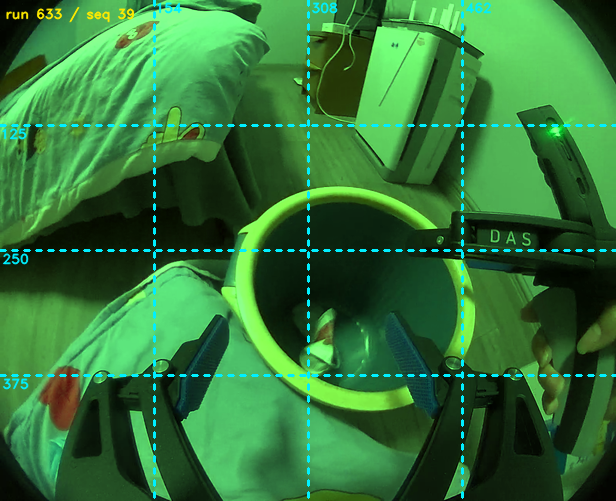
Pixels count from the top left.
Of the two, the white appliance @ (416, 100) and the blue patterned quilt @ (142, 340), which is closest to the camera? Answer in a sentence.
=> The blue patterned quilt is nearer.
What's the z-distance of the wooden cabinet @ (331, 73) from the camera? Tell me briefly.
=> Looks like 95.2cm.
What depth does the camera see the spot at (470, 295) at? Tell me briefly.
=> Looks like 22.0cm.
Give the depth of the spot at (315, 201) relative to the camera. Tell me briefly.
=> Looks like 28.8cm.
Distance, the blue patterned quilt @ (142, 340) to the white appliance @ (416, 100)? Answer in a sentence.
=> It comes to 82.5cm.
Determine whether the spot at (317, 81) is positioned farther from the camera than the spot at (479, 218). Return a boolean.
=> True
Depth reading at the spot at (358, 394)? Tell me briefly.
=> Estimated at 15.5cm.
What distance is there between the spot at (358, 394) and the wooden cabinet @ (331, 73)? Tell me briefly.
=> Estimated: 130.4cm.
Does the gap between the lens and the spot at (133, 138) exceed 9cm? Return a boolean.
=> True
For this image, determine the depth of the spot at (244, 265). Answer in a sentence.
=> It's 21.2cm away.
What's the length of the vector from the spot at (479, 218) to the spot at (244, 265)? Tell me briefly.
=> Straight line: 18.7cm.
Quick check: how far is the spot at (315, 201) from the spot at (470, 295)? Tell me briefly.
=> Around 21.8cm, point to point.
